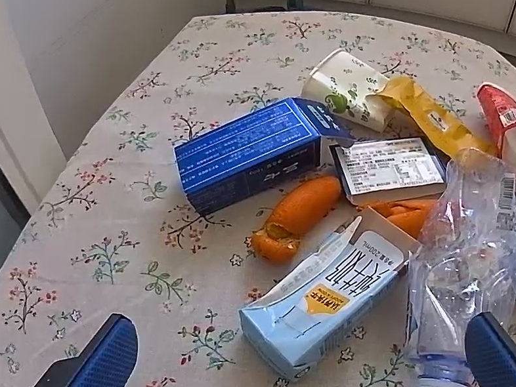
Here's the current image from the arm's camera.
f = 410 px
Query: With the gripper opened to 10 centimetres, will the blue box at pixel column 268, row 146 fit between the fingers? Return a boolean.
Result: true
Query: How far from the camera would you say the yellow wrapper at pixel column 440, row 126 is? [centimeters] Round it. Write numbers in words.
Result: thirty-eight centimetres
